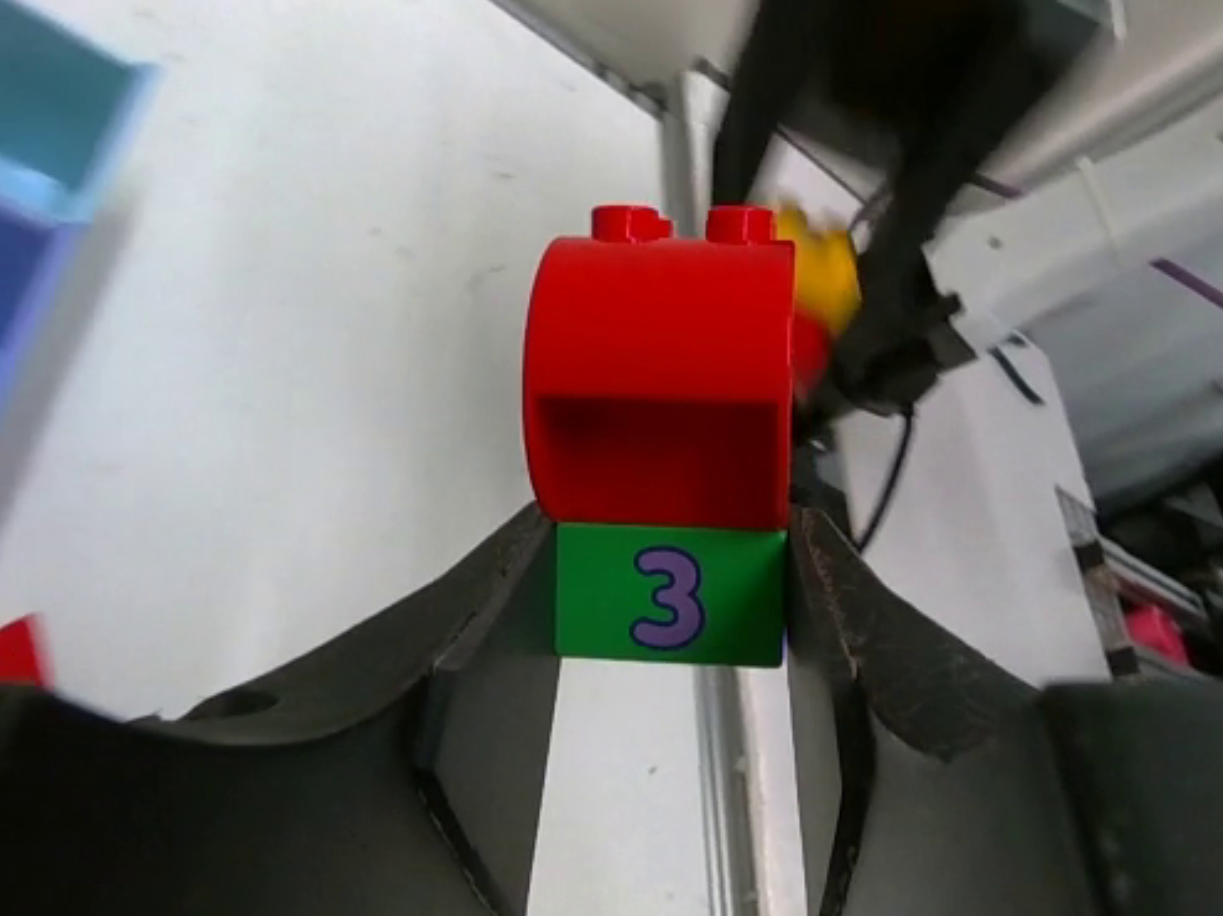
Does a 1.7cm opening suffice to grasp the red lego at (659, 365) across its width? Write 1 for yes and 0 for no. 0
Depth estimate for the red lego at (659, 365), please. 11.5cm
Let me know the depth of the green brick at (625, 605). 13.3cm
How far is the green brick at (625, 605) from the red lego at (659, 365)? 3.7cm
